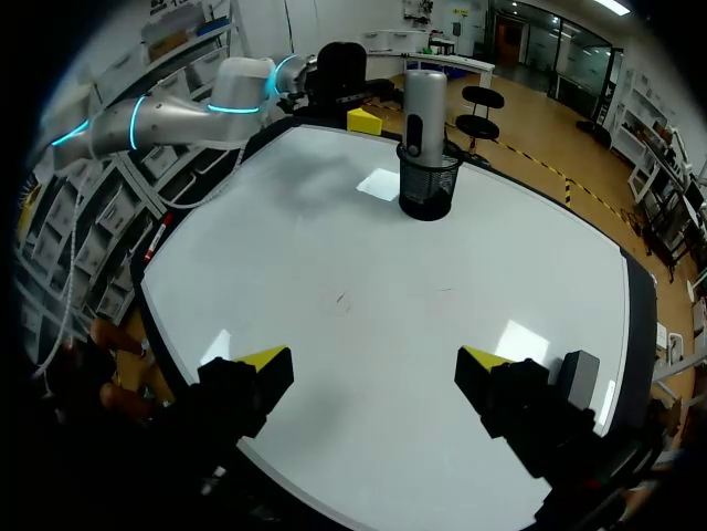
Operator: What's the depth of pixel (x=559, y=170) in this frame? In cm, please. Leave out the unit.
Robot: 155.2
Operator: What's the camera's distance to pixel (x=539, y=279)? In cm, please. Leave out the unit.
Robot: 26.2
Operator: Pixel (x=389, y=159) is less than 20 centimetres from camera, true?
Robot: nope
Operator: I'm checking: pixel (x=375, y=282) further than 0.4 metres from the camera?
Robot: nope
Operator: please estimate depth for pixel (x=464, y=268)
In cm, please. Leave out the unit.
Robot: 28.5
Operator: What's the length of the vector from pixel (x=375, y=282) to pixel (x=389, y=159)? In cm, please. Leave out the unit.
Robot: 26.1
